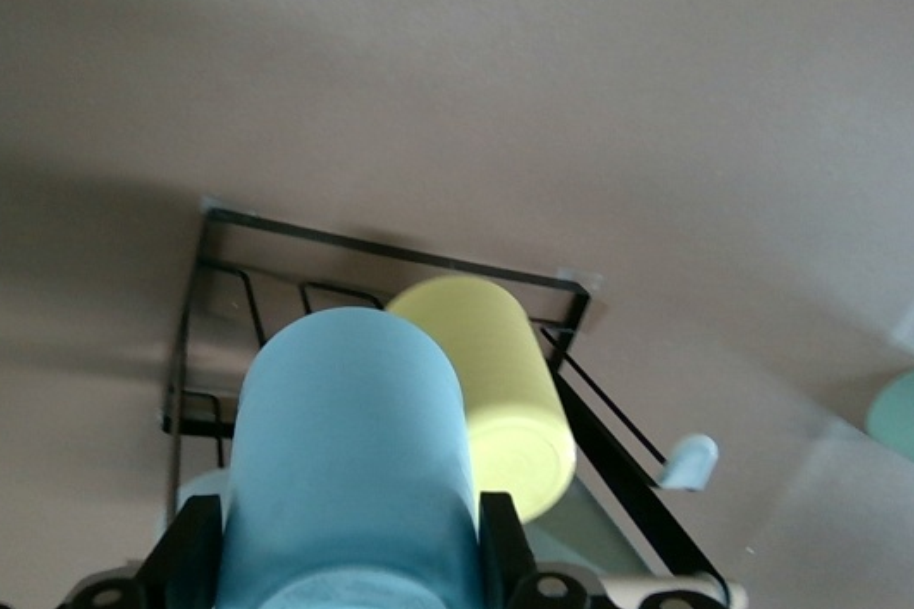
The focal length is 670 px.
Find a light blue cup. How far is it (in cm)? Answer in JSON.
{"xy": [350, 546], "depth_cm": 12.2}
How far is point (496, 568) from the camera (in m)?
0.124
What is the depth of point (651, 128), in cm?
37.8
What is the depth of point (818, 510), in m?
0.588
